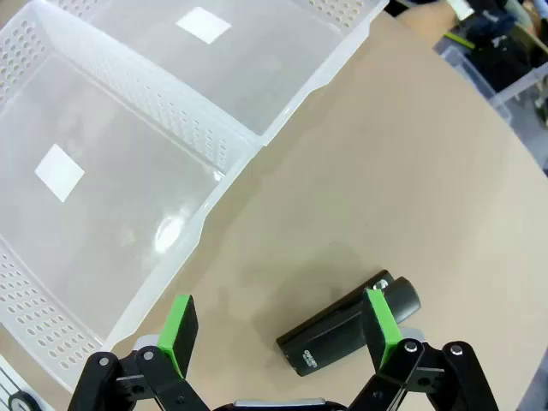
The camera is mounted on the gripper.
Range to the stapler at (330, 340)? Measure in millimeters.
Approx. 221 millimeters

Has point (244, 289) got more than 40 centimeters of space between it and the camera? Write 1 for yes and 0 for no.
0

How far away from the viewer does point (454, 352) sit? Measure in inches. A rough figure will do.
Approx. 3 inches

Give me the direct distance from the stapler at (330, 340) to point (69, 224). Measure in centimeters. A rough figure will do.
Approx. 24 centimeters

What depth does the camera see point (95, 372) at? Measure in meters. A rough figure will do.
Approx. 0.08 meters

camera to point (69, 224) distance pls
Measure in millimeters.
Approx. 237 millimeters

